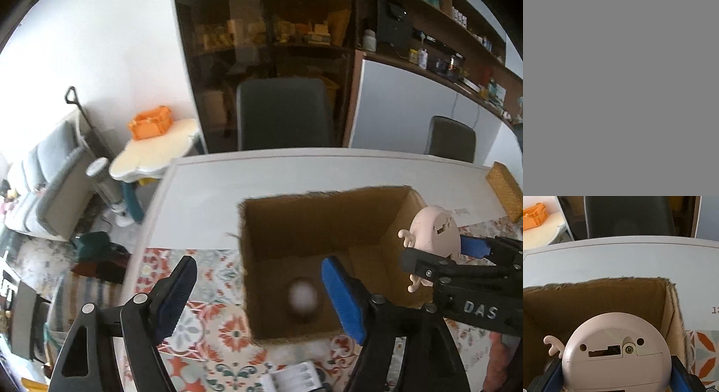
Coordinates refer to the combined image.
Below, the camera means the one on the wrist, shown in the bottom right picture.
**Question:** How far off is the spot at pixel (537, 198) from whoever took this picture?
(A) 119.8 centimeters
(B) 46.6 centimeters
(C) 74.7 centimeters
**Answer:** (A)

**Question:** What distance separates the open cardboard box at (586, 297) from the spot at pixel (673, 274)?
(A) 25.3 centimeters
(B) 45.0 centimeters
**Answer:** (A)

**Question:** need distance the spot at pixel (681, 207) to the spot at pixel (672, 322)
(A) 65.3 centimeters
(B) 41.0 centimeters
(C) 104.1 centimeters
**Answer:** (C)

